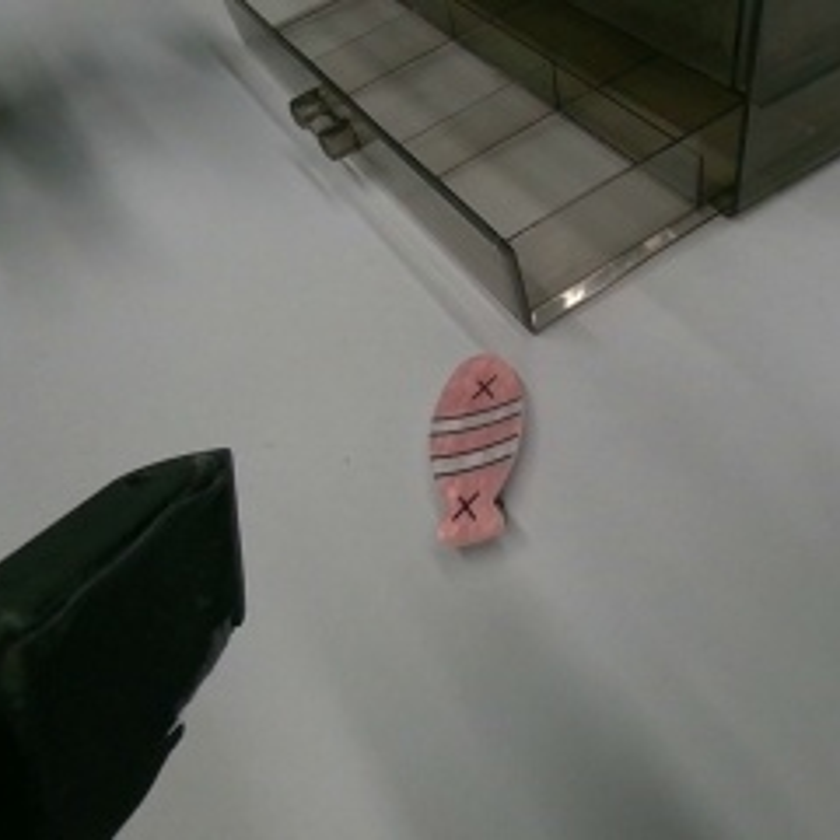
Q: What's the grasp width for the pink fish?
a) 1.8 in
b) 0.8 in
A: b
Q: The pink fish is how far from the camera?
a) 16.8 in
b) 11.2 in
c) 7.5 in
d) 5.0 in
A: c
